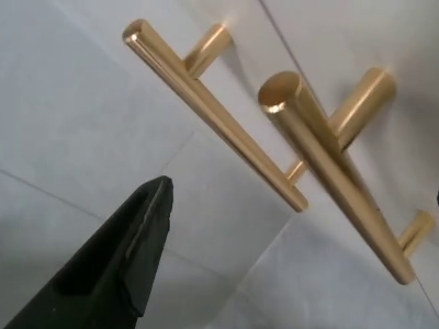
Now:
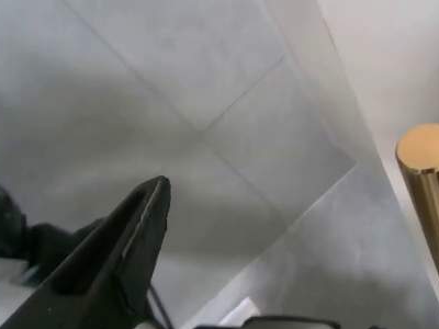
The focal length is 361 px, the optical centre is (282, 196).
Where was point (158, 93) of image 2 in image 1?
[63, 193]
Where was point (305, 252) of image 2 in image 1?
[256, 312]
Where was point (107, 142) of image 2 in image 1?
[14, 250]
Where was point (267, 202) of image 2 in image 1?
[208, 269]
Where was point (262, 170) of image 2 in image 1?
[196, 241]
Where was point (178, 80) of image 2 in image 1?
[82, 176]
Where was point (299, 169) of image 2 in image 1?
[234, 232]
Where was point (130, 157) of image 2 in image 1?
[45, 259]
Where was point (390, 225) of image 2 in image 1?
[332, 275]
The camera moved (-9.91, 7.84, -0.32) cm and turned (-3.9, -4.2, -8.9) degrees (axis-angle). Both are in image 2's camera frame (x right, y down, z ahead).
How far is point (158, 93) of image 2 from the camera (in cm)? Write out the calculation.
Match in image 1: (63, 193)
Lens distortion: small
Without the rotation = (63, 193) rotated by (3.9, 4.2, 8.9) degrees = (101, 138)
Parallax in x = 101 - 158 = -57 px
Pixels from centre = 101 - 282 = -181 px
Depth = (focal length * move right - pixels from centre * move ahead) / parallax = (361 * (-9.91) - (-181) * (-0.32)) / (-57) = (-3577.51 - 57.92) / (-57) = -3635.43 / (-57) = 63.8 cm
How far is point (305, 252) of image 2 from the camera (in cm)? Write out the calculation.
Match in image 1: (256, 312)
Lens distortion: small
Without the rotation = (256, 312) rotated by (3.9, 4.2, 8.9) degrees = (267, 282)
Parallax in x = 267 - 305 = -38 px
Pixels from centre = 267 - 282 = -15 px
Depth = (focal length * move right - pixels from centre * move ahead) / parallax = (361 * (-9.91) - (-15) * (-0.32)) / (-38) = (-3577.51 - 4.8) / (-38) = -3582.31 / (-38) = 94.3 cm
